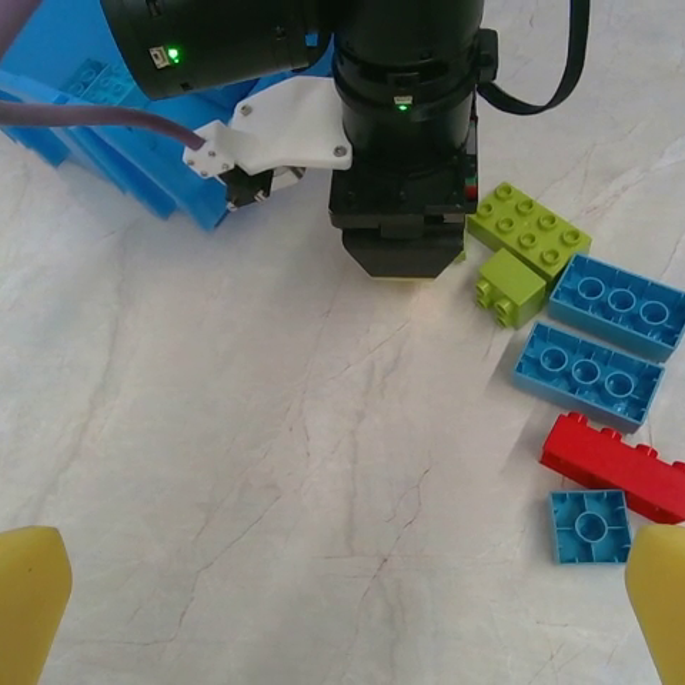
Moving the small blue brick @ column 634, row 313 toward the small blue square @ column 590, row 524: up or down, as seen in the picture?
down

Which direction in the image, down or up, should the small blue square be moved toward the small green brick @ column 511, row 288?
up

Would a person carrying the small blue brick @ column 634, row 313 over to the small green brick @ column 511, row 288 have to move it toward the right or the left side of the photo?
left

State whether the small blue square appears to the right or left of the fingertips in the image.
right

